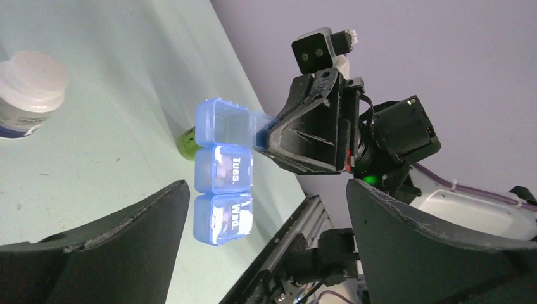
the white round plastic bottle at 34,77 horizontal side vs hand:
left
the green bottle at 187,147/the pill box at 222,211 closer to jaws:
the pill box
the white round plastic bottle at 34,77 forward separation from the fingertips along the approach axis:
10.7 cm
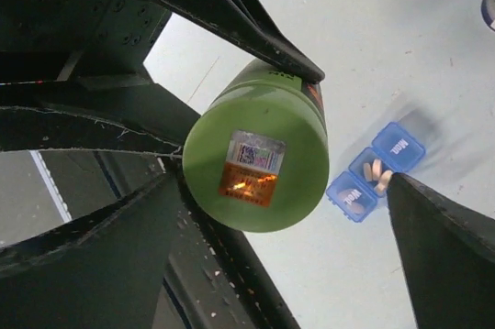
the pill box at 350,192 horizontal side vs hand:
right
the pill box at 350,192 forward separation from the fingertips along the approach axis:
9.1 cm
